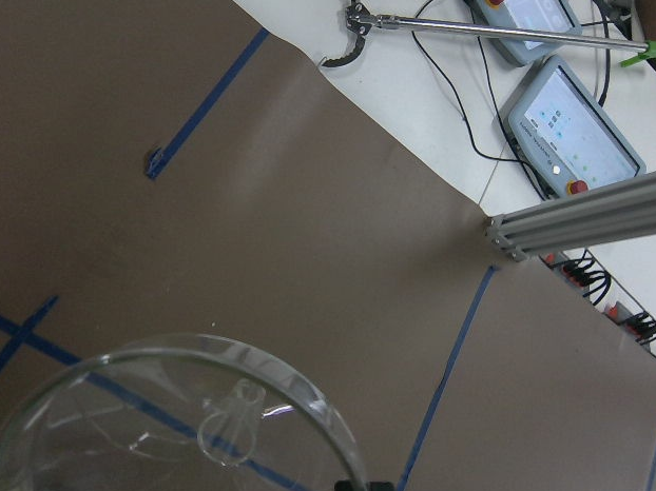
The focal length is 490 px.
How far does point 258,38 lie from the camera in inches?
20.07

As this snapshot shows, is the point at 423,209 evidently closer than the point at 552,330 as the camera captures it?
Yes

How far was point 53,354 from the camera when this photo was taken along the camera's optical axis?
409mm

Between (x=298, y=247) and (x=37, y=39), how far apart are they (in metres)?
0.301

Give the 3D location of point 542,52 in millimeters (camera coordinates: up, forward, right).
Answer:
(310, 782, 344)

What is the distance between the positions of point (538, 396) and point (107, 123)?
583 millimetres

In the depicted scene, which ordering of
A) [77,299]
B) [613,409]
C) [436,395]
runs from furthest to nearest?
1. [613,409]
2. [436,395]
3. [77,299]

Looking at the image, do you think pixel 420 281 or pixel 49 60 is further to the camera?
pixel 420 281

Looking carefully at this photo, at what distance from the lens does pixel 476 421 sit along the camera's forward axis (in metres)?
0.570

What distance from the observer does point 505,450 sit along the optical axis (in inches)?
23.00

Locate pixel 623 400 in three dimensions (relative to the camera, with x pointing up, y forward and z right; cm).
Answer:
(-21.8, 68.2, 41.5)

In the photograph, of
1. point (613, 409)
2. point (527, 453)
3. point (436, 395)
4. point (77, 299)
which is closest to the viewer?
point (77, 299)

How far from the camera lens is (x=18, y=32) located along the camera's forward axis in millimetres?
424

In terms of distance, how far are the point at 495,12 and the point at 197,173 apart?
1.815 feet

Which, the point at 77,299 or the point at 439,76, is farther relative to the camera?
the point at 439,76

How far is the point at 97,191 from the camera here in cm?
44.2

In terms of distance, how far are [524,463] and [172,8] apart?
645 mm

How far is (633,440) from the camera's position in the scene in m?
0.685

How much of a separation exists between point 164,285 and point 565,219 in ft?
1.345

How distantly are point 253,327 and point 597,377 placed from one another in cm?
48.5

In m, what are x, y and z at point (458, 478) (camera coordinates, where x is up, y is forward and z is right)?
(-0.264, 0.550, 0.147)

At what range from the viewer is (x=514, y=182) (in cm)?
69.4

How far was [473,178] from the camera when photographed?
654 mm
